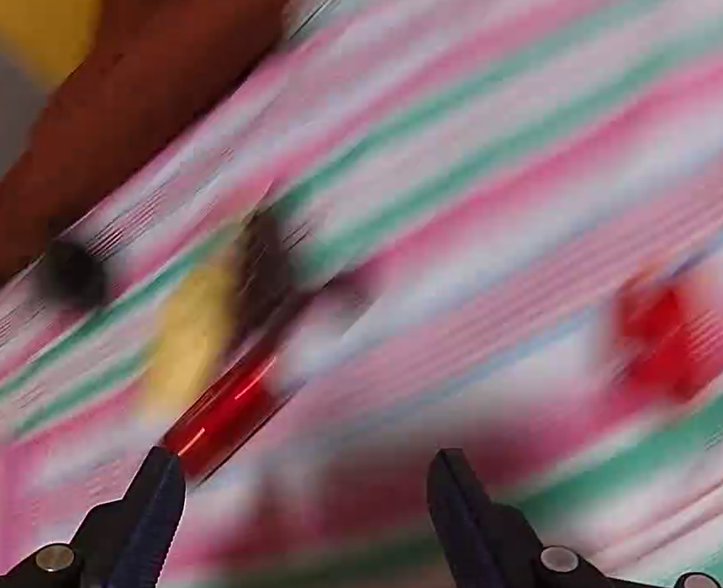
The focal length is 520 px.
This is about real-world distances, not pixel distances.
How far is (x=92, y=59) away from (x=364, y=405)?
21.10 inches

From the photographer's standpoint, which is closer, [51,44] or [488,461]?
[488,461]

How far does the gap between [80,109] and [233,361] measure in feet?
1.001

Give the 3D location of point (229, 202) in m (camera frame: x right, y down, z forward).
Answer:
(-0.076, -0.054, 0.291)

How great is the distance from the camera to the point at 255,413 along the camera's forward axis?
212 millimetres

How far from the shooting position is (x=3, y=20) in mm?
624

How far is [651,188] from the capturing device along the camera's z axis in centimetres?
17.5

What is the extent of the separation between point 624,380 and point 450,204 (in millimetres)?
104

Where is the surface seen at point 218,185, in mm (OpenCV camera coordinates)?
(-87, -67, 304)

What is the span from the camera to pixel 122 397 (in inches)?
10.56

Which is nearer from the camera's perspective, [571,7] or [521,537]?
[521,537]

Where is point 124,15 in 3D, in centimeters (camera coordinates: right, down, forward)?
(-23.7, -29.4, 44.0)

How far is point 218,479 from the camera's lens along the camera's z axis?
8.37 inches

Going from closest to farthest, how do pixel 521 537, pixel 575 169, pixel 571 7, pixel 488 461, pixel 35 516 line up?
pixel 521 537, pixel 488 461, pixel 575 169, pixel 571 7, pixel 35 516

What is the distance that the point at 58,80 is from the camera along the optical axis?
0.729 metres

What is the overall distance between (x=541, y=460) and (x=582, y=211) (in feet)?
0.310

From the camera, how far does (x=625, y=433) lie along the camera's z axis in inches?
5.79

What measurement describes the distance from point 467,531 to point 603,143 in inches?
6.76

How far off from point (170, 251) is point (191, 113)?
93 mm

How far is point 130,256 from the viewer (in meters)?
0.322

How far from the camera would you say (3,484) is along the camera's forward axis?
301 millimetres

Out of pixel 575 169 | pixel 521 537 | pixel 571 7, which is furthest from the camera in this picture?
pixel 571 7

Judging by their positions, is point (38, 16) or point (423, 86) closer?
point (423, 86)
